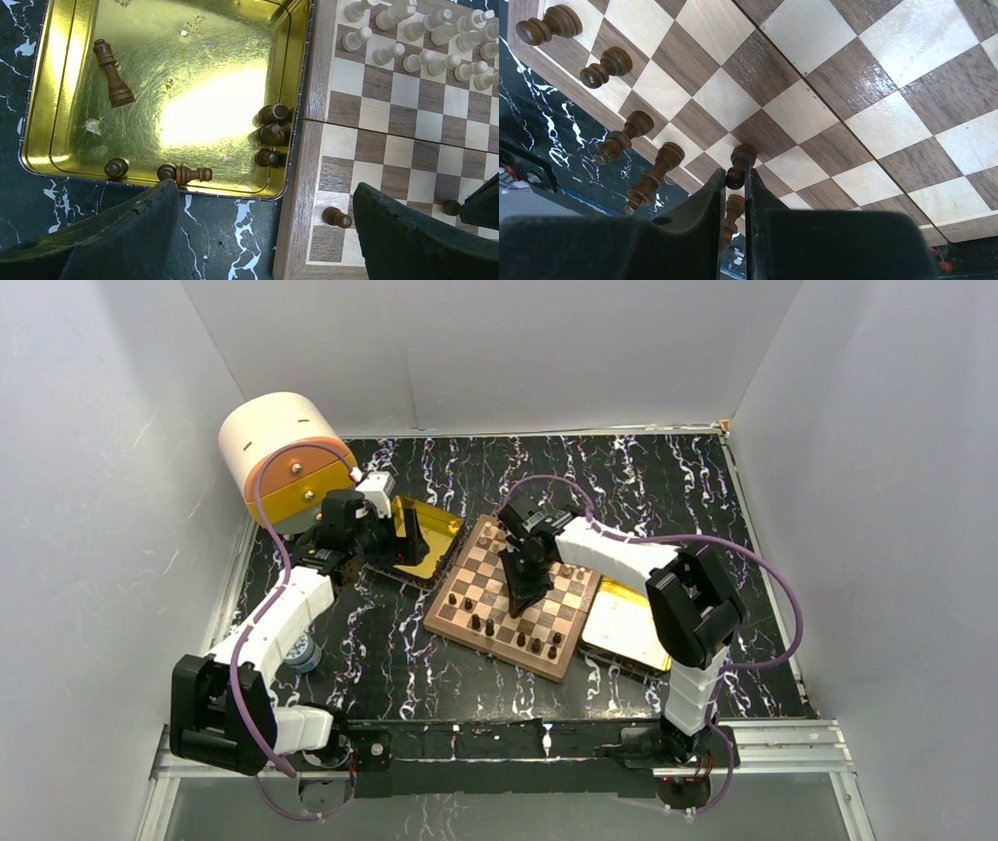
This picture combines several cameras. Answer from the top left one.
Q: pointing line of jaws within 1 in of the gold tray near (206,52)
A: No
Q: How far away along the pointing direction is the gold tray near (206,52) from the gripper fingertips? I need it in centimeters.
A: About 15.0 cm
